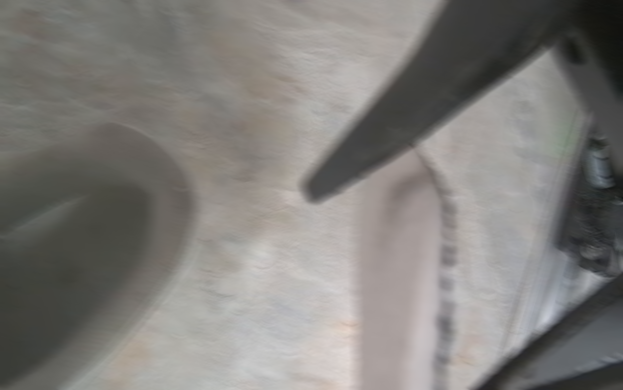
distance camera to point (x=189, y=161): 11.6 inches
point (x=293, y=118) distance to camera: 12.7 inches
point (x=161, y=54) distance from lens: 11.9 inches
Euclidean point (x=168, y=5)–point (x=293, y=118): 3.9 inches
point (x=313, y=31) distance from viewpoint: 13.5 inches
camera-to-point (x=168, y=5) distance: 12.2 inches
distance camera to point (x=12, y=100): 10.6 inches
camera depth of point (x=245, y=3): 12.9 inches
